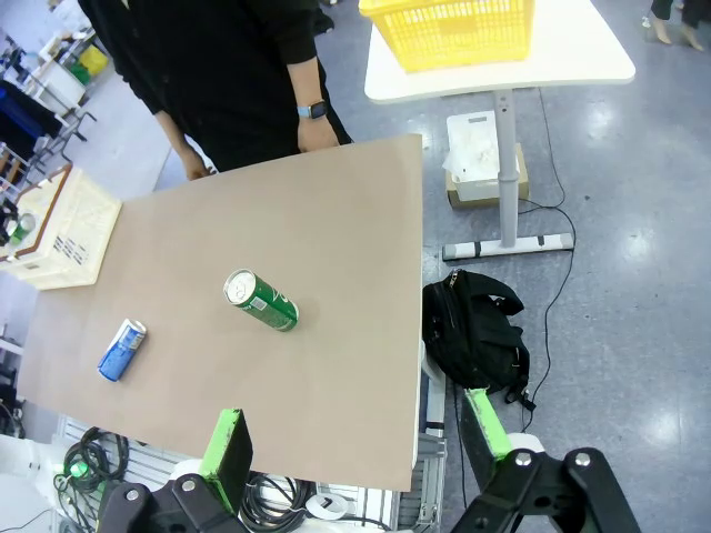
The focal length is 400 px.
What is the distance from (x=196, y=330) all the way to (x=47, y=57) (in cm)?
715.2

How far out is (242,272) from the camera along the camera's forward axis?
1.807 feet

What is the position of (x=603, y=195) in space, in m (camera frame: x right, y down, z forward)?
(1.029, -0.332, 1.448)

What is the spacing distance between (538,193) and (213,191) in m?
1.308

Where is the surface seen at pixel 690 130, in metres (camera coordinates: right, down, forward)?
(1.641, -0.716, 1.395)

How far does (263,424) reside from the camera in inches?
23.03

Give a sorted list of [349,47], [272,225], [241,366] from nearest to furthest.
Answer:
[241,366], [272,225], [349,47]

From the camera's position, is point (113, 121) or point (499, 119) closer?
point (499, 119)

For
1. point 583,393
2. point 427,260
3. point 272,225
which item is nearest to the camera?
point 272,225

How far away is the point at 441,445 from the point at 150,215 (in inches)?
42.91

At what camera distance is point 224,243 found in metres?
0.769

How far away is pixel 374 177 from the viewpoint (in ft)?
2.317

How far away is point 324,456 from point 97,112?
5.236 metres

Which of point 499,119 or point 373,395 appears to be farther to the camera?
point 499,119

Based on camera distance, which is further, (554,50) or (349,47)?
(349,47)

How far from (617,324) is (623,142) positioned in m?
0.891

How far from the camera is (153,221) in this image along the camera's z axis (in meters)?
0.891

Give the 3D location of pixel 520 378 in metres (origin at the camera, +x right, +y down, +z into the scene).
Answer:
(0.526, 0.338, 1.208)

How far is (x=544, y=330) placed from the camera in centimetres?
133.1

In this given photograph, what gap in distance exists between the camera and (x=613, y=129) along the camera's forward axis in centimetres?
155.3

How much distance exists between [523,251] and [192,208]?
1.185 meters

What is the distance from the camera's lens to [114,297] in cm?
83.5

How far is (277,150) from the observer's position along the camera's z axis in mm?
990
